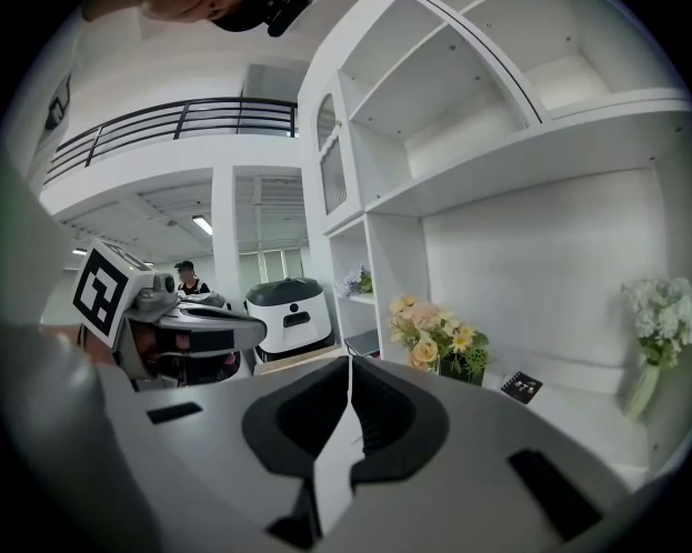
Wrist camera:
What depth does the camera see point [368, 332] at, in cm? about 69.0 centimeters
Which is farther out, point [308, 314] or point [360, 200]? point [308, 314]
Pick the nearer of point [267, 324] and point [498, 357]. point [498, 357]
